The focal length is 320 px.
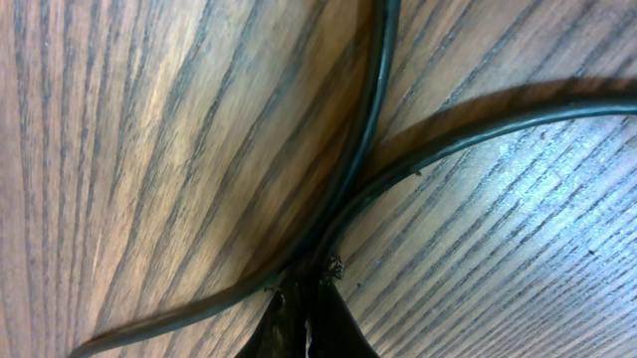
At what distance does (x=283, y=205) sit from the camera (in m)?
0.083

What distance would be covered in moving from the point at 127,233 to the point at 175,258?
0.016m

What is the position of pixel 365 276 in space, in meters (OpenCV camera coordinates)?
(0.014, 0.028, 0.090)

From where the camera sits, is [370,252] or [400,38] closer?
[400,38]

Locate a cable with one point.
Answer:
(362, 149)

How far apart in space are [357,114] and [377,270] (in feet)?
0.146

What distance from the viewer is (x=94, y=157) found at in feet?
0.277

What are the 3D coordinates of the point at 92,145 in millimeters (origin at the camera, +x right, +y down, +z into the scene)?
(-58, -8, 83)

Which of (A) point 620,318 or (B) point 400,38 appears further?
(A) point 620,318

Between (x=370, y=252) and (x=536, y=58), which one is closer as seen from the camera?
(x=536, y=58)

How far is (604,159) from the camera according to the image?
67 mm

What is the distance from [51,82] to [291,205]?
6.5 centimetres

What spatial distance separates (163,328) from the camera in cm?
11.2

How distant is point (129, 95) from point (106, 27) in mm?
15

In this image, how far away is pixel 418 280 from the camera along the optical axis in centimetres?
8.8

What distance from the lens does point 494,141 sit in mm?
68

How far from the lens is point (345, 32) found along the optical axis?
0.205ft

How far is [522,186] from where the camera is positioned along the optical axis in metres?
0.072
